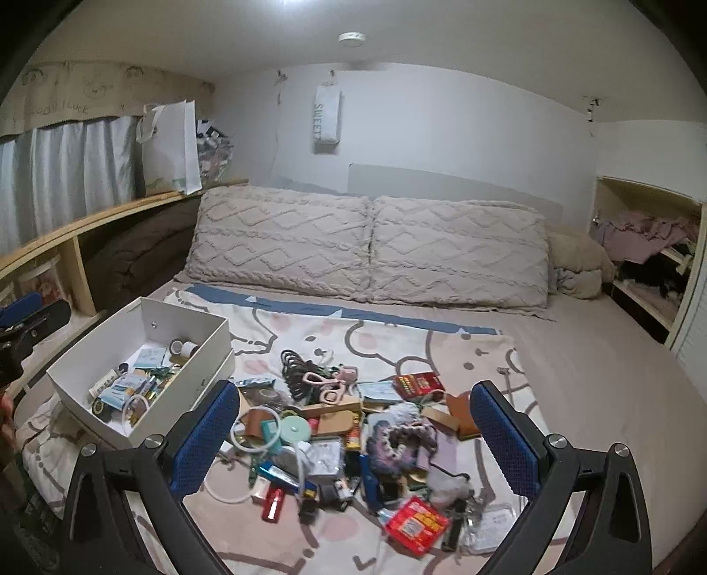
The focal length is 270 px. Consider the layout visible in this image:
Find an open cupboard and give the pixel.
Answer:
(650, 239)

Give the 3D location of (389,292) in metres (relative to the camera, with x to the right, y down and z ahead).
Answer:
(0.103, -0.038, 0.852)

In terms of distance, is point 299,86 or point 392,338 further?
point 299,86

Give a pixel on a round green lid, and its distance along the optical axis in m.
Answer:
(294,429), 0.357 m

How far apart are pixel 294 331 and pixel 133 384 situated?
38.5 cm

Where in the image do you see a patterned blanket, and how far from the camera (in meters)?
(464, 349), 0.591 meters

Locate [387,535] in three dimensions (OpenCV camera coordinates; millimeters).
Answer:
(38, 283, 243)

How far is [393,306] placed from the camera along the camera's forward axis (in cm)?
81.9

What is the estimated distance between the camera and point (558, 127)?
89.4cm

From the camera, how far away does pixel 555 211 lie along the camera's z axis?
111.7 cm

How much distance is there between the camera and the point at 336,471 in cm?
31.5

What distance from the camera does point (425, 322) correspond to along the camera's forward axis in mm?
666

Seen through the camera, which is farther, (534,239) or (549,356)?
(534,239)

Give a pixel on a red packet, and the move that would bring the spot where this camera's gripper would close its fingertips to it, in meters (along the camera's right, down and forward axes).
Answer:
(418, 523), offset (0.073, 0.226, 0.113)

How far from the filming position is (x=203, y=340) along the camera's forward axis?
1.637ft

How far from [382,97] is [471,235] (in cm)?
80.8

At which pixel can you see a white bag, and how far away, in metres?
[170,146], 0.710 metres

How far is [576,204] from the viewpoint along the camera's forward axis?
1.060 m

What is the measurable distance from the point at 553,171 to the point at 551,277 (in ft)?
2.037

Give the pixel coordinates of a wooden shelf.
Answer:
[110,217]

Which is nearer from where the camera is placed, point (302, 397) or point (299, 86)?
point (302, 397)

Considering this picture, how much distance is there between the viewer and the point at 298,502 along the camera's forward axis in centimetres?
28.3

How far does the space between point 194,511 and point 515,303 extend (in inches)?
38.48
